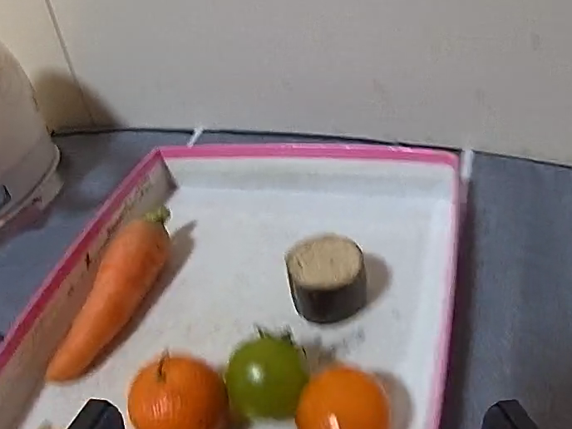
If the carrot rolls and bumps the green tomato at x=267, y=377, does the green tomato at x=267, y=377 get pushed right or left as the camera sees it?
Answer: Right
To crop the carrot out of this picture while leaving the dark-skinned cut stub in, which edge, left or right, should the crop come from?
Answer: Left
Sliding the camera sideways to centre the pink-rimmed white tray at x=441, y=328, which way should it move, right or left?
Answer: Right
